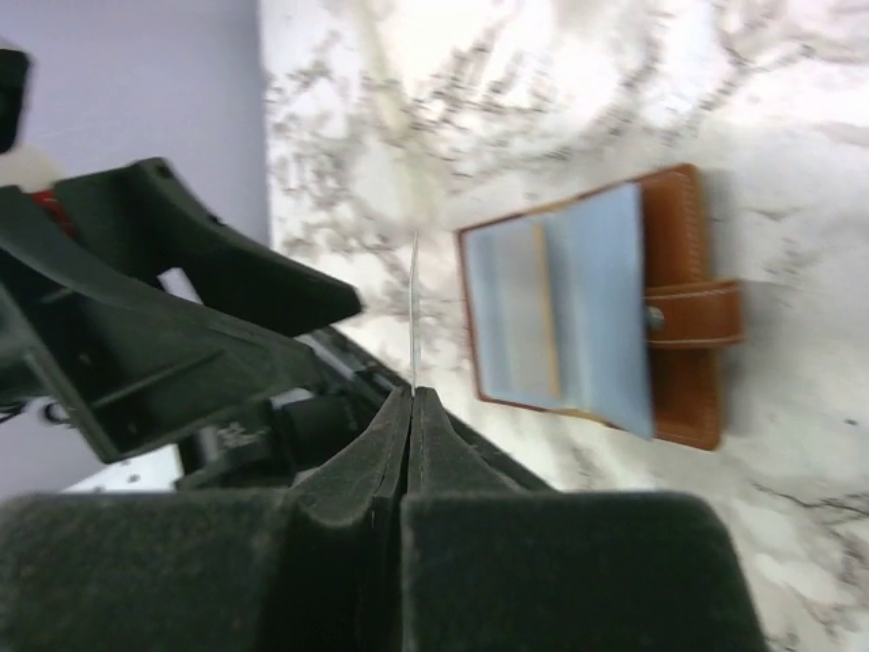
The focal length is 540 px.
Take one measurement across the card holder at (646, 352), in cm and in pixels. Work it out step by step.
True span: about 9.7 cm
Opposite edges: (589, 193), (618, 427)
Span in the image = sqrt((618 - 589)^2 + (427 - 193)^2) = 236 px
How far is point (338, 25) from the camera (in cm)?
41.5
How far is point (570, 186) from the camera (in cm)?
24.7
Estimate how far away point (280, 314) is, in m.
0.245
